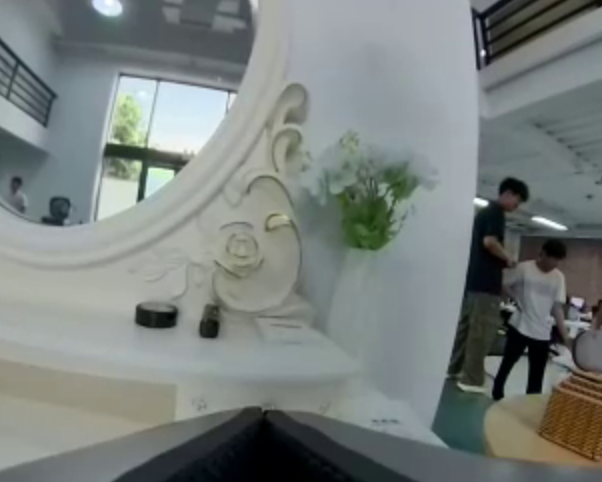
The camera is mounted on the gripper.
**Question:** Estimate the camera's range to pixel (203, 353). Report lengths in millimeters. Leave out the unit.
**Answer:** 259

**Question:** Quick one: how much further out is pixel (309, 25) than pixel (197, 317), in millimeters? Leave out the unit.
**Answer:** 80

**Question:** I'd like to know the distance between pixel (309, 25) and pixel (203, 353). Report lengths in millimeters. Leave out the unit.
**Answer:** 496

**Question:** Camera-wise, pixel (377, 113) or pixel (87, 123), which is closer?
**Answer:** pixel (87, 123)

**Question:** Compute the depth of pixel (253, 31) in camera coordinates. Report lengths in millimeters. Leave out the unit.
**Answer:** 392

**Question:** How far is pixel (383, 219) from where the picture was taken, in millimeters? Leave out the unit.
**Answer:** 388

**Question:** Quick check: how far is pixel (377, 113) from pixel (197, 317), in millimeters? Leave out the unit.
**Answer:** 414

